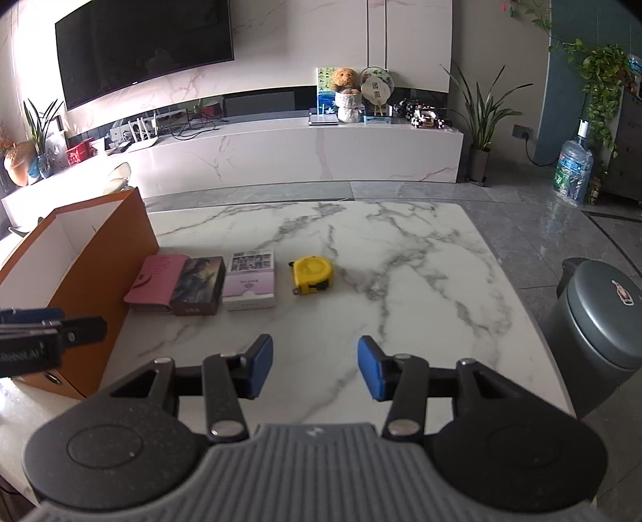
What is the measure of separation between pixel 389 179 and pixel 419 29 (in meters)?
0.933

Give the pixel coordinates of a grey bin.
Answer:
(602, 317)

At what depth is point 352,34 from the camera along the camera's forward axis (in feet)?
4.080

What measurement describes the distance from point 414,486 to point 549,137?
245.3 centimetres

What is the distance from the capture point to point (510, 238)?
1173 mm

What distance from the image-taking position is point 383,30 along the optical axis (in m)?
1.217

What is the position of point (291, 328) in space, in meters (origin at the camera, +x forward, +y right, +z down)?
(0.339, -0.029, 0.066)

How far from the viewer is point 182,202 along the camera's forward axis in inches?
58.55

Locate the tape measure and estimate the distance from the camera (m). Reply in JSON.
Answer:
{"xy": [313, 275], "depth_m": 0.373}

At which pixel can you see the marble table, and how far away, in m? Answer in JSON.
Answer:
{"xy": [421, 261], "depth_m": 0.421}

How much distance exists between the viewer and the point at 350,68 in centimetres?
137.7

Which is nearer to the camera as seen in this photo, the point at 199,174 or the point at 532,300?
the point at 532,300

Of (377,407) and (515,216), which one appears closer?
(377,407)

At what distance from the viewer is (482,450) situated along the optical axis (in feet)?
0.151

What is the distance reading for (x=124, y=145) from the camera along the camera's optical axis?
57.20 inches

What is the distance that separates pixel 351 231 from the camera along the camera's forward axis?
482 millimetres

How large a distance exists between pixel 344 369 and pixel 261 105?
169.0cm

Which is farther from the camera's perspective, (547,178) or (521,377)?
(547,178)

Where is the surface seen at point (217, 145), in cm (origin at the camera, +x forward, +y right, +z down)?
(141.6, -51.8, -65.3)

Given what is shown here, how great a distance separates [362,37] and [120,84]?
1.402m
